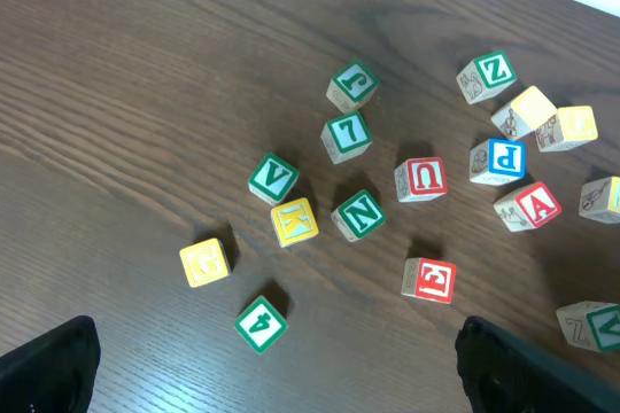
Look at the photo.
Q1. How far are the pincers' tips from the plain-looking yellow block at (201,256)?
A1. 7.7 in

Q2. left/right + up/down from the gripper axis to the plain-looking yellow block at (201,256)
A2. 2.2 in left, 3.4 in down

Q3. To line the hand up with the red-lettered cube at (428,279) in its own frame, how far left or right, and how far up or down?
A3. 4.6 in right, 4.0 in down

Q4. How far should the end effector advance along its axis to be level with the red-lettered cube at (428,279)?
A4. 6.3 in

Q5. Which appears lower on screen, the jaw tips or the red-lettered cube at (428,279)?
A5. the jaw tips

